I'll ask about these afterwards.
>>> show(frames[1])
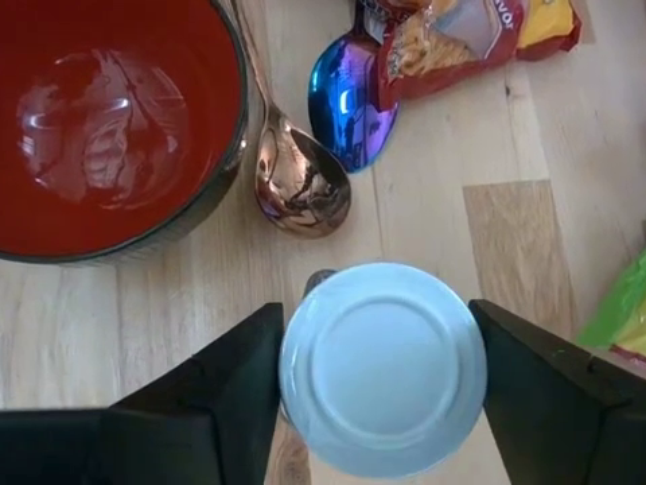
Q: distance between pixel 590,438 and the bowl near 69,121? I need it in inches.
7.6 inches
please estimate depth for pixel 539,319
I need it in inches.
8.0 inches
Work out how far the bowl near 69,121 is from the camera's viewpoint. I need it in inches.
6.8 inches
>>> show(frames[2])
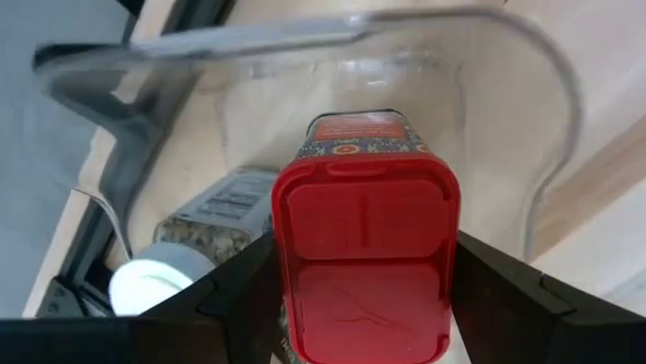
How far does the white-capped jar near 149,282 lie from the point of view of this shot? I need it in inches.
5.0 inches
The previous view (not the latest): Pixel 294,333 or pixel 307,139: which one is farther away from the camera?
Pixel 307,139
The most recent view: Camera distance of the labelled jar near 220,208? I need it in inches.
6.4 inches
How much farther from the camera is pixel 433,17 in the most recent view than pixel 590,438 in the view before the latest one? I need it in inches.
4.4 inches
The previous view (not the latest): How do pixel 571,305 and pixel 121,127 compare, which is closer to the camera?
Pixel 121,127
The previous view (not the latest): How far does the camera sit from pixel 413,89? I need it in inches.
8.0 inches
